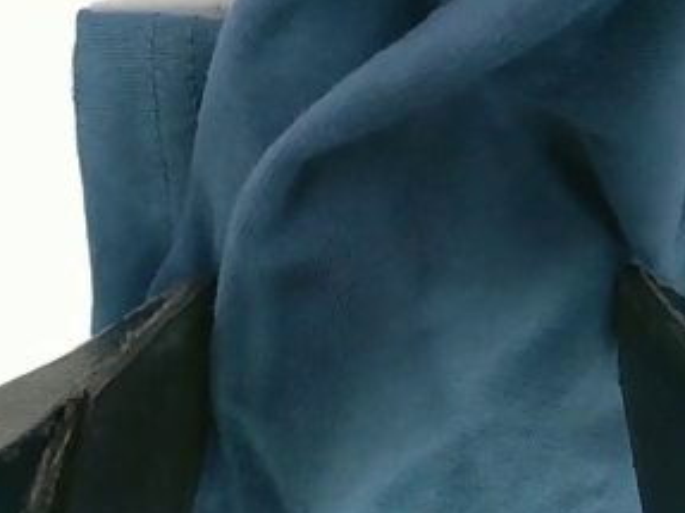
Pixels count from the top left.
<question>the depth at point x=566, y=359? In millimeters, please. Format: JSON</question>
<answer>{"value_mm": 149}</answer>
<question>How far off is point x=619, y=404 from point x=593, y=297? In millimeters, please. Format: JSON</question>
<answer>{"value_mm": 21}</answer>
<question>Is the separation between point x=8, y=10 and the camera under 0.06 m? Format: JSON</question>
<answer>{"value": false}</answer>
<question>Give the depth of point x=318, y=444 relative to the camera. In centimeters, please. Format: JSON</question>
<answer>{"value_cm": 14.5}</answer>
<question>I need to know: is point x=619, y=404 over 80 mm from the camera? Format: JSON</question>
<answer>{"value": true}</answer>
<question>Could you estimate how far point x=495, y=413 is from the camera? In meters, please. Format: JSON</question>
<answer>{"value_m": 0.150}</answer>
